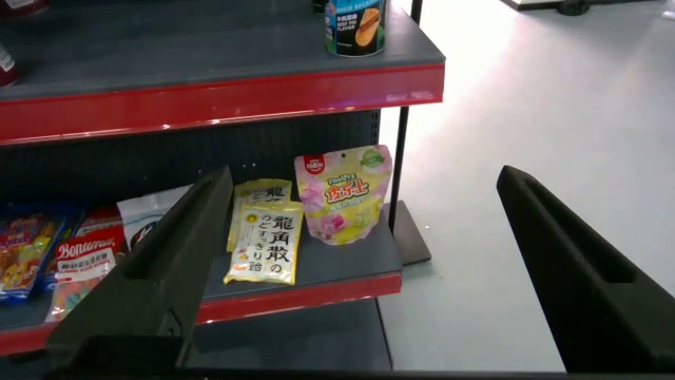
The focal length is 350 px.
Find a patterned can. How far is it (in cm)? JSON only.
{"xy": [354, 16], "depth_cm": 33.9}
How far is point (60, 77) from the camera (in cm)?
35.0
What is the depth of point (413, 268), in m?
1.26
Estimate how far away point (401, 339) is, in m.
1.09
